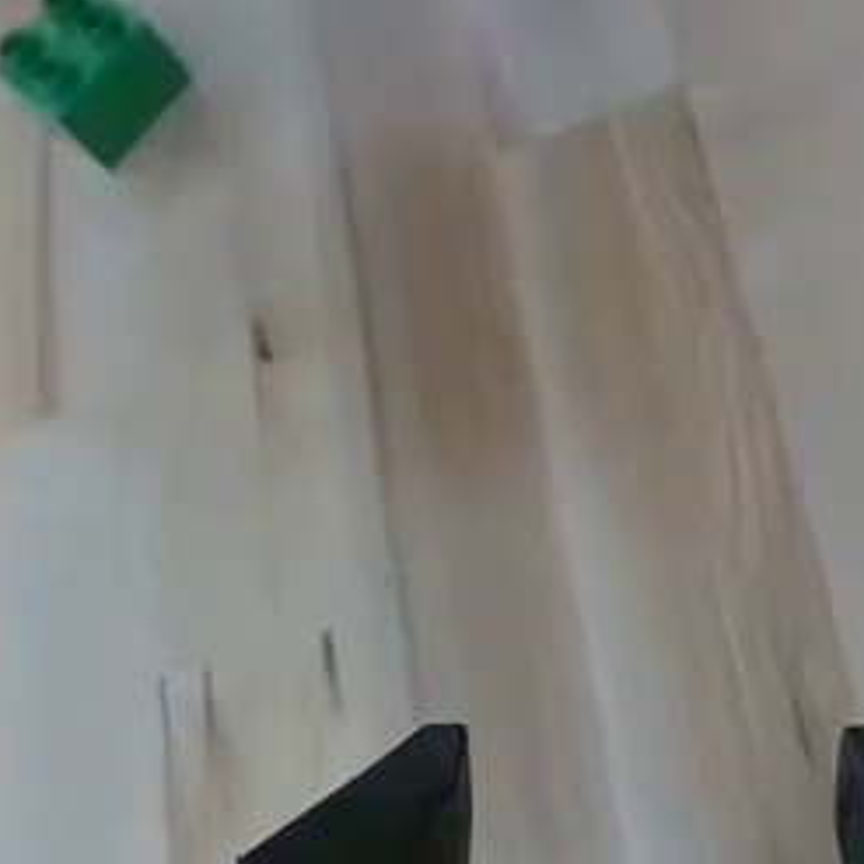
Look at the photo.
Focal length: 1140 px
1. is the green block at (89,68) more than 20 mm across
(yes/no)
yes
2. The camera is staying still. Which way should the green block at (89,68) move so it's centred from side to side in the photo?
right
